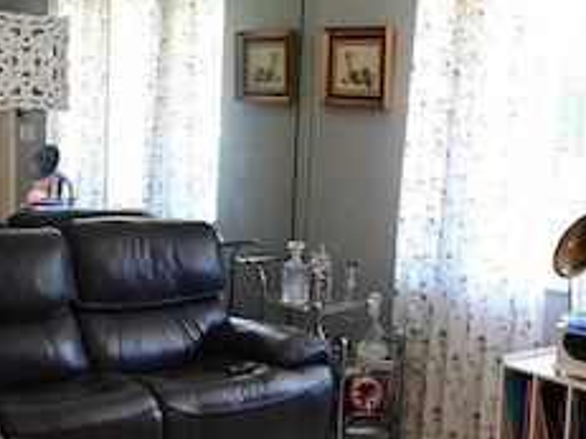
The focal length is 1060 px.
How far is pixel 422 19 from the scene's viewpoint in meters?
4.57

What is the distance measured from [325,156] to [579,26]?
1.45 metres

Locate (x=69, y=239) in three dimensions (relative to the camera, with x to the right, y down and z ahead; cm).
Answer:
(-88, 8, 421)

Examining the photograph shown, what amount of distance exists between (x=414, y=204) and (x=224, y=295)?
975 mm

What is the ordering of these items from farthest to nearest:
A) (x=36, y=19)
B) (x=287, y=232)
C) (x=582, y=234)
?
(x=287, y=232) → (x=36, y=19) → (x=582, y=234)

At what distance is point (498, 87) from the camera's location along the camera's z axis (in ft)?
14.0

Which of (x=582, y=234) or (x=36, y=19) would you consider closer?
(x=582, y=234)

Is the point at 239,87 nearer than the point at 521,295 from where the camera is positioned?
No

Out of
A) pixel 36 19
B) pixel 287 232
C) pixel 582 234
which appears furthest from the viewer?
pixel 287 232

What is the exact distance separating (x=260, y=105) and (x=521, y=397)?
2.13m

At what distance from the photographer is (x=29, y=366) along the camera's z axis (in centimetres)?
390

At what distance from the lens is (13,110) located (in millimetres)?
4386

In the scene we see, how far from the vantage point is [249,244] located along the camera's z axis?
5.21 meters

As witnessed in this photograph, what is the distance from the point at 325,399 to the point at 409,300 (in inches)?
28.0

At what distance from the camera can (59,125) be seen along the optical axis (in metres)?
4.53

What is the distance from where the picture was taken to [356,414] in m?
4.59

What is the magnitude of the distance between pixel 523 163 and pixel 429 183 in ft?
1.64

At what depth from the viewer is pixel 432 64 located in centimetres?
455

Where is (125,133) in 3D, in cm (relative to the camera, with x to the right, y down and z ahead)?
(-74, -38, 473)

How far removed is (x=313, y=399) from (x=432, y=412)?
695mm

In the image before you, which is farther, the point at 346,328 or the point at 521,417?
the point at 346,328

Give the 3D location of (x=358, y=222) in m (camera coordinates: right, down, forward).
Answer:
(0.31, 0.01, 5.00)

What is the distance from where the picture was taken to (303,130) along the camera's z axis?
5.23 metres
